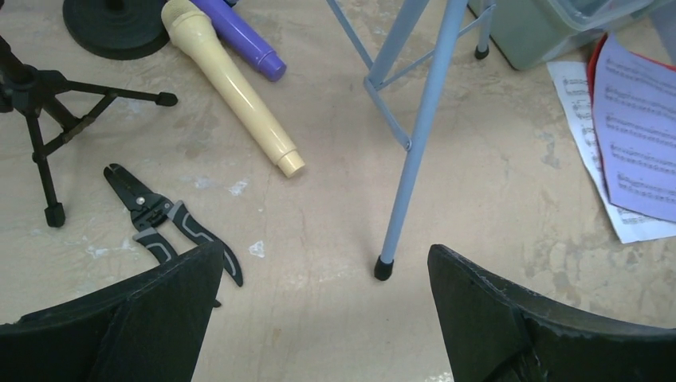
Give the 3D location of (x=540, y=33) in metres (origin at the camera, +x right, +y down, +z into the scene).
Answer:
(0.261, -0.211, 0.449)

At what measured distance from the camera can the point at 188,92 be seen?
0.39 metres

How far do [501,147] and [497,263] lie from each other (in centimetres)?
16.2

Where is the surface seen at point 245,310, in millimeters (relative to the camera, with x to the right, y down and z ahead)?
(-95, 116, 336)

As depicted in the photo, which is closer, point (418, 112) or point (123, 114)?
point (418, 112)

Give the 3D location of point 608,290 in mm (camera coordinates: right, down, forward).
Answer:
(347, 128, 443)

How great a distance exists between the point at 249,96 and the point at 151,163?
12.4 cm

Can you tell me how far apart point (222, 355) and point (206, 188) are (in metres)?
0.17

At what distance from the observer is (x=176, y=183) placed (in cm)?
35.6

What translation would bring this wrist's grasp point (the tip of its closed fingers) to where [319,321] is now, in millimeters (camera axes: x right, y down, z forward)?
(-16, 107, 201)

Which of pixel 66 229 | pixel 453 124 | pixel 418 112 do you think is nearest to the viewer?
pixel 418 112

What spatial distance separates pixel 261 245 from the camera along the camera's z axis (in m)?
0.36

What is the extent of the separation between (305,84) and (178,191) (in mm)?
197

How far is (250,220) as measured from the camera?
1.192 ft

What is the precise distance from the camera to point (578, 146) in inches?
19.92

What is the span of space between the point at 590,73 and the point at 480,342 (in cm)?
63.7

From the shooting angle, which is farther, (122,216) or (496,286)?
(122,216)

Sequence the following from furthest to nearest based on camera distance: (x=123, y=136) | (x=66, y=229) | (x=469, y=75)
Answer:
(x=469, y=75) → (x=123, y=136) → (x=66, y=229)

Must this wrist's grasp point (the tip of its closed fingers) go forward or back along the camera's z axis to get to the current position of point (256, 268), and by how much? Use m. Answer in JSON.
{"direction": "forward", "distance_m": 0.202}

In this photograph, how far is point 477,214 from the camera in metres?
0.43

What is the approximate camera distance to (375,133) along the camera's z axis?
0.43 metres

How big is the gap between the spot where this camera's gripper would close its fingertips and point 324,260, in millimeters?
226

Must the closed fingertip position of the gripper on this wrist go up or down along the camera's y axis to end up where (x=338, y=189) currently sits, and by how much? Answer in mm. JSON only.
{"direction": "up", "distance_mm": 28}

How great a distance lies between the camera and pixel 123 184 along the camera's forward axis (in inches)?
13.17

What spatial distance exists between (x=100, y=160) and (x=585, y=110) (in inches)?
25.94

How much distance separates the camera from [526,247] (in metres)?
0.43

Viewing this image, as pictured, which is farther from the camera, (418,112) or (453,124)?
(453,124)
